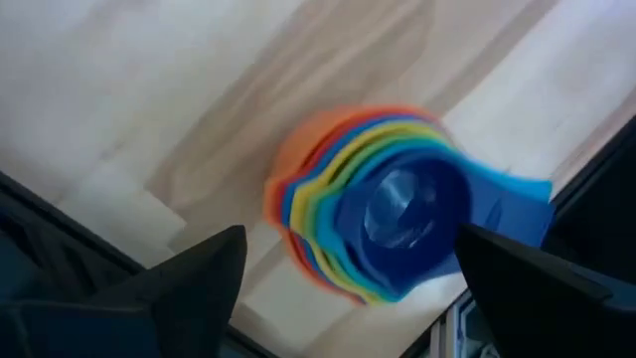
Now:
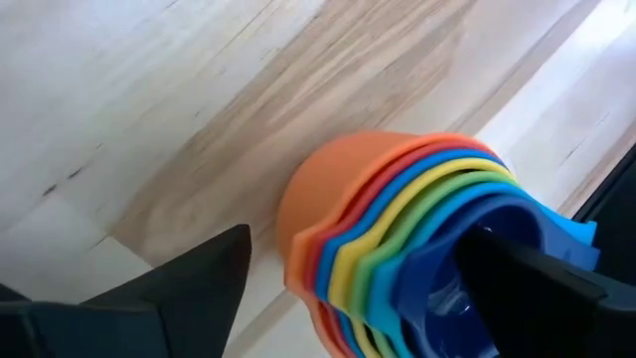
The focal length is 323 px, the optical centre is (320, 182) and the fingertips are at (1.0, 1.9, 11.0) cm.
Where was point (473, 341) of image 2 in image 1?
[414, 268]
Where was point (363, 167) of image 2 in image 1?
[320, 131]
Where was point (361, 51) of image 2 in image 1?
[336, 42]
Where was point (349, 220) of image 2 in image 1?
[306, 169]
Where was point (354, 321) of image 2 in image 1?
[312, 246]
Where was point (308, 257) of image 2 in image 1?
[275, 196]
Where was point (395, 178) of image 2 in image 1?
[340, 137]
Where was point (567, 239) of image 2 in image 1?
[498, 191]
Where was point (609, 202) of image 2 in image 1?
[606, 171]
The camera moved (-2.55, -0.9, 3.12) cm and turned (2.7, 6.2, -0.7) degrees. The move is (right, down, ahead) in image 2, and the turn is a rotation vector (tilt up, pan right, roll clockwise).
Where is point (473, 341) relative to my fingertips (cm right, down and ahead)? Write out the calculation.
In image 1: (414, 268)
Lens distortion: small
Corrected for the turn = (414, 268) rotated by (-2.7, -6.2, 0.7) degrees = (377, 283)
Shift in x = 377 − 473 = -96 px
Pixels from centre = 377 − 320 = 57 px
Depth = (focal length × move right − pixels from centre × move ahead) ÷ shift = (323 × (-2.55) − 57 × 3.12) ÷ (-96) = (-823.65 − 177.84) ÷ (-96) = -1001.49 ÷ (-96) = 10.4 cm
Right of the camera = (x − centre x) × depth ÷ focal length = (473 − 320) × 10.4 ÷ 323 = 4.9 cm
Down from the camera = (y − centre y) × depth ÷ focal length = (341 − 182) × 10.4 ÷ 323 = 5.1 cm
Offset = (right, down, depth) − fingertips = (4.9, 5.1, 10.4) − (1.0, 1.9, 11.0) = (3.9, 3.2, -0.6) cm
Between the fingers? no
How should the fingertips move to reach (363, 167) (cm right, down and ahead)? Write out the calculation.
In image 1: (320, 131)
Lens distortion: small
Corrected for the turn = (320, 131) rotated by (-2.7, -6.2, 0.7) degrees = (286, 146)
Shift in x = 286 − 363 = -77 px
Pixels from centre = 286 − 320 = -34 px
Depth = (focal length × move right − pixels from centre × move ahead) ÷ shift = (323 × (-2.55) − (-34) × 3.12) ÷ (-77) = (-823.65 − (-106.08)) ÷ (-77) = -717.57 ÷ (-77) = 9.3 cm
Right of the camera = (x − centre x) × depth ÷ focal length = (363 − 320) × 9.3 ÷ 323 = 1.2 cm
Down from the camera = (y − centre y) × depth ÷ focal length = (167 − 182) × 9.3 ÷ 323 = -0.4 cm
Offset = (right, down, depth) − fingertips = (1.2, -0.4, 9.3) − (1.0, 1.9, 11.0) = (0.2, -2.3, -1.7) cm
Between the fingers? no
